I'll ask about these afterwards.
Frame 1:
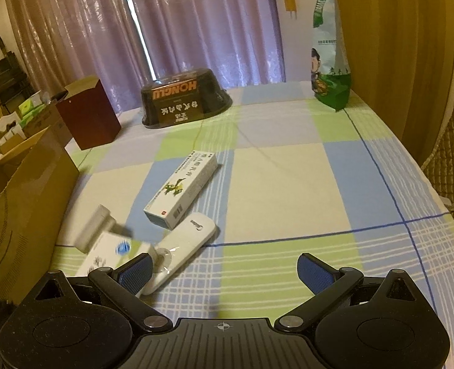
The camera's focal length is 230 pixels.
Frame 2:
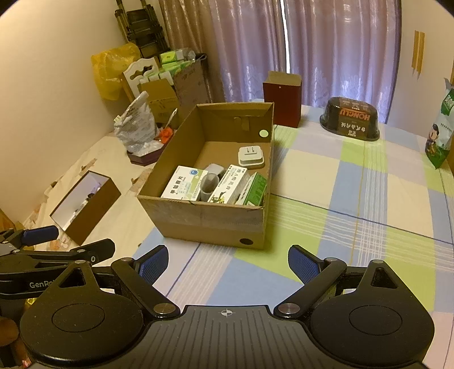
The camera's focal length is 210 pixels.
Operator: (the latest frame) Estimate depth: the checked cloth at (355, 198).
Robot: 42.1 centimetres
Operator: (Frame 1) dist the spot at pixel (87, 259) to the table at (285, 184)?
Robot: 26.0 centimetres
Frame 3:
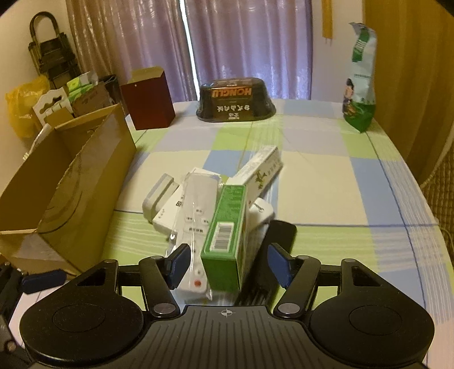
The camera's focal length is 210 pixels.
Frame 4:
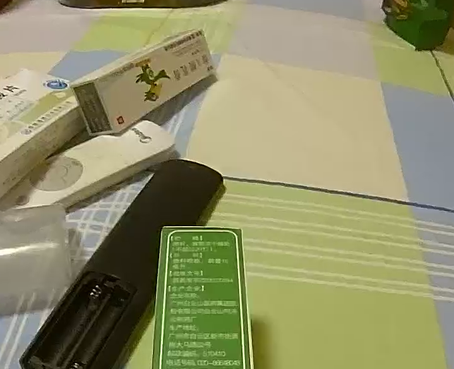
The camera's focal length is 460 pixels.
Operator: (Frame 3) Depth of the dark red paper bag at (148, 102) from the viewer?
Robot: 48.4 centimetres
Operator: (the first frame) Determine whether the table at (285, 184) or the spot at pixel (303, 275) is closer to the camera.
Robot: the spot at pixel (303, 275)
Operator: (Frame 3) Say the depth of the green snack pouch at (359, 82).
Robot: 36.5 centimetres
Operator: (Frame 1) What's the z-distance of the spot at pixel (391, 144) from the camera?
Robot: 32.0 centimetres
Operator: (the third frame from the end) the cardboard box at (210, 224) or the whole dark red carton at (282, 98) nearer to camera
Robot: the cardboard box
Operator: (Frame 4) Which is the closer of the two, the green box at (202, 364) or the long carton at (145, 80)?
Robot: the green box
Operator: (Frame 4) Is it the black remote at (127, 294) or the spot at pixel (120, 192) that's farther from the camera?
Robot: the spot at pixel (120, 192)
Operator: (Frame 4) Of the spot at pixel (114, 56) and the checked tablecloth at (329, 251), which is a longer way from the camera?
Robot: the spot at pixel (114, 56)
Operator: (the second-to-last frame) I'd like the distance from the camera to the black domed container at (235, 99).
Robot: 48.2 centimetres
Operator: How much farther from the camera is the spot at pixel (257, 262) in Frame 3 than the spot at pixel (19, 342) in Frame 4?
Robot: 5.5 centimetres
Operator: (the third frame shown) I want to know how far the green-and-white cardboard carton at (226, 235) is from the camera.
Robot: 18.8 centimetres
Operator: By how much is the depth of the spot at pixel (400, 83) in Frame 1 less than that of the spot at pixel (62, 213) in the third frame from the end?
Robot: 36.3 centimetres
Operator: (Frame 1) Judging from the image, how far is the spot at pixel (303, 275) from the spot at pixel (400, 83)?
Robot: 73.2 centimetres
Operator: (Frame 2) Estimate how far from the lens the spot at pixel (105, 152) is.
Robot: 127.6 centimetres
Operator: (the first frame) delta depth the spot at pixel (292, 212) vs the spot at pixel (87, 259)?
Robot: 6.2 centimetres
